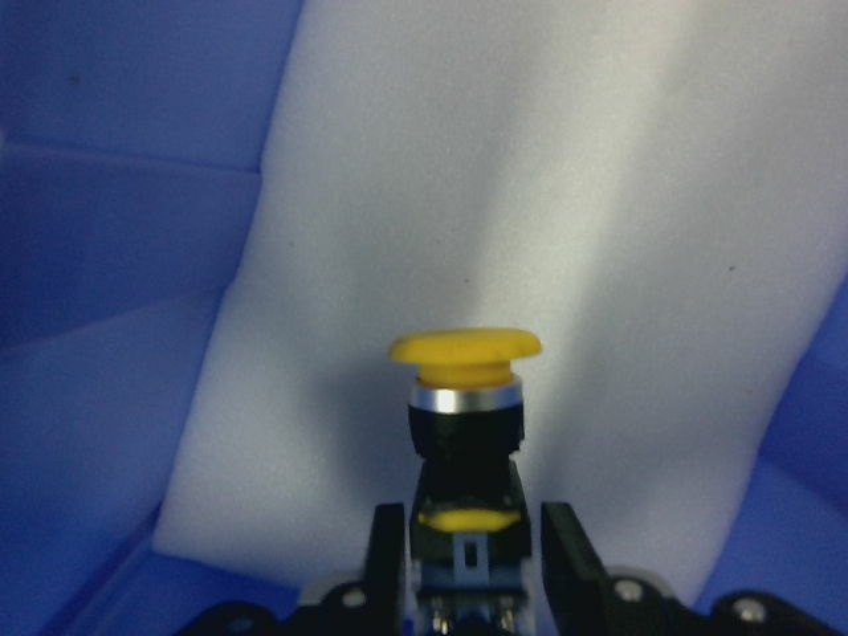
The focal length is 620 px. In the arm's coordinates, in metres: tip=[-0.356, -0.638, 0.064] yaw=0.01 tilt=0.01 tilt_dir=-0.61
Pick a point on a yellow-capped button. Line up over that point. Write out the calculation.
Yellow-capped button: pixel (457, 358)
Going straight down, the gripper lands at: (472, 539)
Gap right in the image ~ -0.003 m
Gap up in the image ~ 0.051 m
Image right, in the arm's axes = (cos(yaw), sin(yaw)) = (cos(0.01), sin(0.01)) = (1.000, 0.010)
Image up, in the arm's axes = (-sin(yaw), cos(yaw)) = (-0.010, 1.000)
Move = gap right * image right + gap up * image up = -0.003 * (1.000, 0.010) + 0.051 * (-0.010, 1.000) = (-0.004, 0.051) m
Goal = tip + move = (-0.356, -0.638) + (-0.004, 0.051) = (-0.360, -0.587) m
Distance to move = sqrt((-0.004)**2 + 0.051**2) = 0.051 m
Lined up to begin with (within 0.02 m)? 0.051 >= 0.02, so no
